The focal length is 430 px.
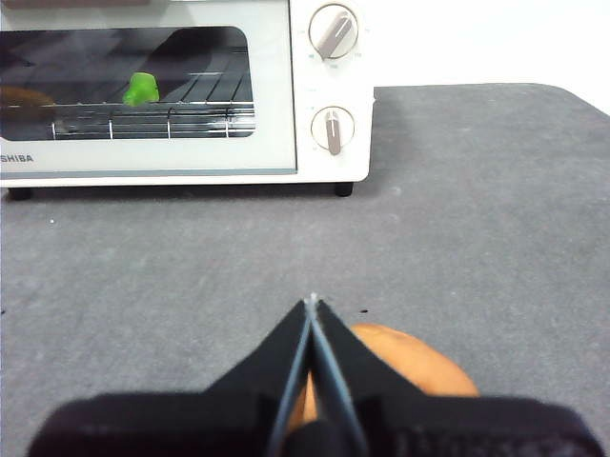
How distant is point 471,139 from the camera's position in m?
0.532

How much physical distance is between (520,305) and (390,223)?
12.6 cm

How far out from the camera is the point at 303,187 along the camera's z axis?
1.434 ft

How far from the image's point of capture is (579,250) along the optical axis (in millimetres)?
344

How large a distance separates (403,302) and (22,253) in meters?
0.303

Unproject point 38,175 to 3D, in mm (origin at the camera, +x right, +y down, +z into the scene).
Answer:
(-245, -46, 387)

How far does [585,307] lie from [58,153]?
433 millimetres

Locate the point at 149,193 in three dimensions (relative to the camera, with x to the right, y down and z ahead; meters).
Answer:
(-0.162, -0.033, 0.427)

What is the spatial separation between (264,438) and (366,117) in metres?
0.325

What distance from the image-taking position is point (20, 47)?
12.96 inches

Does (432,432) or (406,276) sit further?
(406,276)

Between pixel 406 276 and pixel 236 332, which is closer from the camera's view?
pixel 236 332

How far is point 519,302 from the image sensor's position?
0.978 feet

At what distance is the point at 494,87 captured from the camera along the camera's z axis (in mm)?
712

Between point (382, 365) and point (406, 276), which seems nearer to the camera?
point (382, 365)

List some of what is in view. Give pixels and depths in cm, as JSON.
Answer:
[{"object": "oven", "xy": [287, 95], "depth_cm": 35.0}]

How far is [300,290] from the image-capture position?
310 millimetres

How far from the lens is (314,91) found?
13.57 inches
